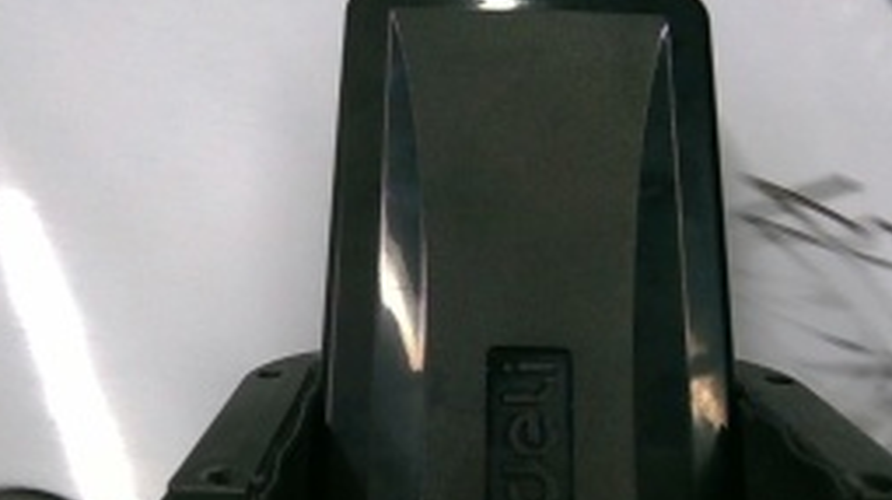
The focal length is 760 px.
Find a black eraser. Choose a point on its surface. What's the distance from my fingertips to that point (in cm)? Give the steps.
Where the fingertips would meet: at (496, 397), depth ≈ 11.2 cm
Black eraser: at (519, 407), depth ≈ 7.4 cm
Ahead = object depth − fingertip depth = 7.4 − 11.2 = -3.8 cm
Right of the fingertips ≈ -0.1 cm
Down from the fingertips ≈ -0.1 cm
Distance = √(ahead² + right² + down²) = √((-3.8)² + (-0.1)² + (-0.1)²) = 3.8 cm
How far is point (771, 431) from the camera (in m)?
0.072
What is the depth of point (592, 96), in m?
0.084
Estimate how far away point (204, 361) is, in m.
0.119
